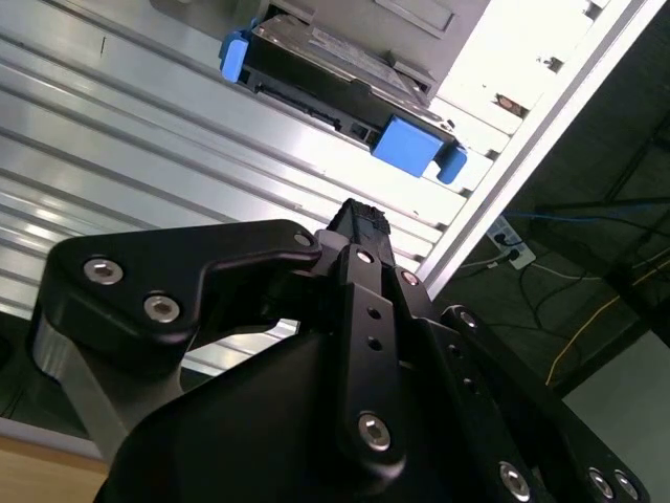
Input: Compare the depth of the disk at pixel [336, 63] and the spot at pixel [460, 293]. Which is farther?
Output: the spot at pixel [460, 293]
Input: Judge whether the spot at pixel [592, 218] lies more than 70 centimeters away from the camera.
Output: yep
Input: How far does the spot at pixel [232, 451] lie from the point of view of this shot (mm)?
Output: 60 millimeters
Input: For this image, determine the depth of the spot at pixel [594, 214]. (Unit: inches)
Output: 48.5 inches
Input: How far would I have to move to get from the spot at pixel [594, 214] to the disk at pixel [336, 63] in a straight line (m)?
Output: 1.305 meters
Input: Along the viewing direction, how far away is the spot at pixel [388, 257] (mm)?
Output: 141 millimeters
